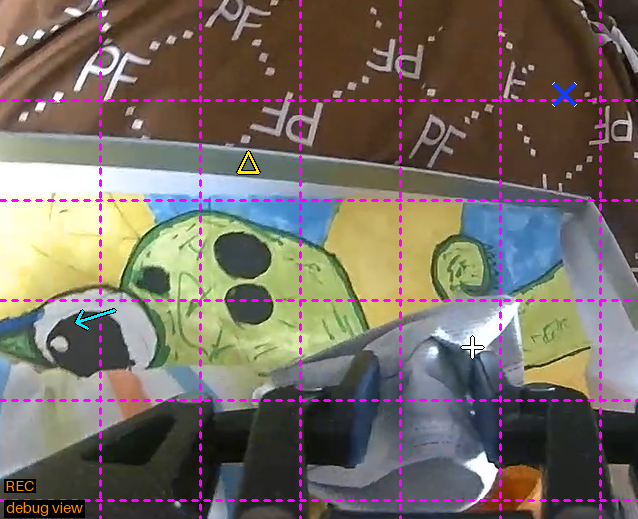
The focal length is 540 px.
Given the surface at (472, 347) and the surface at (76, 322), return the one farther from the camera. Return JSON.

{"value": "surface at (76, 322)"}

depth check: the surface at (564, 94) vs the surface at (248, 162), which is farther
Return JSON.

{"value": "surface at (564, 94)"}

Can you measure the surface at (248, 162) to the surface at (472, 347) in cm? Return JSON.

{"value_cm": 14}

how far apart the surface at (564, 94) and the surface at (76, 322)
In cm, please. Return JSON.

{"value_cm": 33}

